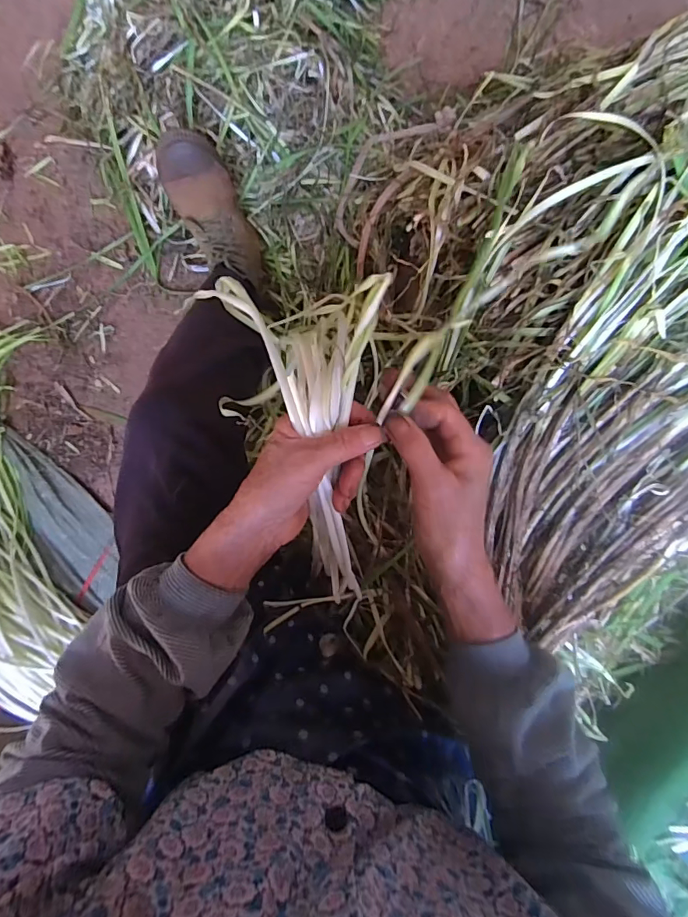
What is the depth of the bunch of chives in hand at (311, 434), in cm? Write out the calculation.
Edge pixels: (235, 279), (227, 586)
Real span ≈ 21.7 cm
Apparent span = sqrt((235 - 227)^2 + (586 - 279)^2) = 307 px
Focal length ≈ 460 px
Distance from the camera = focal length * real span / apparent span = 460 * 21.7 / 307 = 32.5 cm
